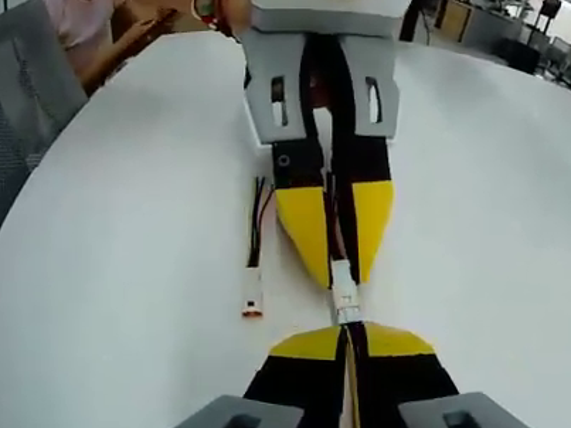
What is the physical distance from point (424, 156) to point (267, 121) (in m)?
0.17

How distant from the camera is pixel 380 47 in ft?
0.44

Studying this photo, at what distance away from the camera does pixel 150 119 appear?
0.875 feet

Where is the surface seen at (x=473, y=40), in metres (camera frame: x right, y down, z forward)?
(2.742, -2.661, 3.313)

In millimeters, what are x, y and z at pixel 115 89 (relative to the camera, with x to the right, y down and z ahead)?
(-228, -150, 319)

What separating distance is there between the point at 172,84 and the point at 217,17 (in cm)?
17.3

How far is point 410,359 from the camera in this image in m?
0.07

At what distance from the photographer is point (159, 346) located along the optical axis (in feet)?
0.43

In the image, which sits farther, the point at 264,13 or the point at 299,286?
the point at 299,286

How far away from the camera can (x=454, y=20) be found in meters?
3.37

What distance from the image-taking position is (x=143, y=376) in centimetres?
12.0

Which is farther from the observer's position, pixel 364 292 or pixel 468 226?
pixel 468 226

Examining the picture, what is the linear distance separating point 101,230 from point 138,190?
4.1cm

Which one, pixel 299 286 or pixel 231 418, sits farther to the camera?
pixel 299 286

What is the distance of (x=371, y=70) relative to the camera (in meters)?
0.14

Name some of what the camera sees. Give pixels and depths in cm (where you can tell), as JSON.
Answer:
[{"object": "white table", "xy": [549, 275], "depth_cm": 15.0}, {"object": "white JST connector", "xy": [346, 303], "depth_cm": 13.2}, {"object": "spare cable", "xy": [254, 261]}]

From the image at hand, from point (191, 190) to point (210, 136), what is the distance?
2.58 inches

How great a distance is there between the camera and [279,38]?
13.3 cm
